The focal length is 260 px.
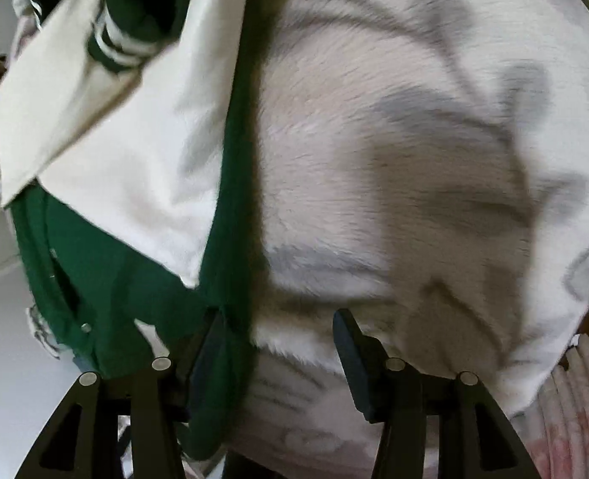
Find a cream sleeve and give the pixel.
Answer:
(119, 137)

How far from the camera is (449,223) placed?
9.1 centimetres

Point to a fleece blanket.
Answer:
(428, 150)

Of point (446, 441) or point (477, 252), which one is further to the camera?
point (477, 252)

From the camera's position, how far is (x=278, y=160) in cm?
10.6

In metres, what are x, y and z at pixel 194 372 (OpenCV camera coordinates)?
(-0.031, 0.042, 0.070)

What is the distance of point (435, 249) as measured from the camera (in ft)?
0.314

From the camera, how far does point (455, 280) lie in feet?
0.315

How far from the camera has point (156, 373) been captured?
0.210 ft

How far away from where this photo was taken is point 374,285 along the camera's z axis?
10.9 cm

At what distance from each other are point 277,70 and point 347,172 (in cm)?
5.2

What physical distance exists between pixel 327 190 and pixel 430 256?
0.167 ft

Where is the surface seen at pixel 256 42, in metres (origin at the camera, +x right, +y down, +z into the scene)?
(-0.015, -0.085, 0.088)

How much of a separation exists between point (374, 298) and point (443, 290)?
0.032m

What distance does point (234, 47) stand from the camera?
80 millimetres

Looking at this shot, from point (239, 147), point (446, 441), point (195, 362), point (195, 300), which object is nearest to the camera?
point (446, 441)

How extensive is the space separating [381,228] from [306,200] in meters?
0.033

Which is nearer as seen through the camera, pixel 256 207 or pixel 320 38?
pixel 320 38

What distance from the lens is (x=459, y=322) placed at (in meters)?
0.099
